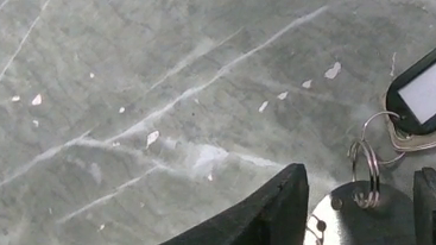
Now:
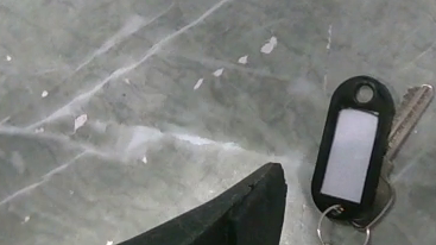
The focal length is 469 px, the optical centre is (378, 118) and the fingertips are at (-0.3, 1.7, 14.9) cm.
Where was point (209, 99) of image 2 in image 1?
[273, 121]
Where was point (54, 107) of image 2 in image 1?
[129, 123]
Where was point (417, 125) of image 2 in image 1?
out of view
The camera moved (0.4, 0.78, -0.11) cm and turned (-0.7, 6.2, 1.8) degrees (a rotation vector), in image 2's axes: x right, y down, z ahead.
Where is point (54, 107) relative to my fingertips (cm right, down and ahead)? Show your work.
Same point in image 1: (129, 123)
Lens distortion: small
Corrected for the turn = (129, 123) rotated by (0.7, -6.2, -1.8) degrees = (60, 127)
Parallax in y = 127 - 107 = 20 px
Pixels from centre = 127 - 118 = 9 px
Depth = (focal length * move down - pixels from centre * move ahead) / parallax = (469 * 0.78 - 9 * (-0.11)) / 20 = (365.82 - (-0.99)) / 20 = 366.81 / 20 = 18.3 cm
Right of the camera: about -12.8 cm
Down from the camera: about -0.4 cm
From the fingertips = (right, down, depth) - fingertips = (-12.8, -0.4, 18.3) - (-0.3, 1.7, 14.9) = (-12.5, -2.1, 3.4) cm
Would closing now pinch that exact spot? no
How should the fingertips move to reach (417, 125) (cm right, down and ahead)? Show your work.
Same point in image 1: out of view, so can't triangulate
Depth: about 15.6 cm
Right of the camera = (x - centre x) * depth / focal length = (417 - 378) * 15.6 / 469 = 1.3 cm
Down from the camera = (y - centre y) * depth / focal length = (125 - 118) * 15.6 / 469 = 0.2 cm
From the fingertips = (right, down, depth) - fingertips = (1.3, 0.2, 15.6) - (-0.3, 1.7, 14.9) = (1.6, -1.5, 0.7) cm
Would closing now pinch that exact spot? no
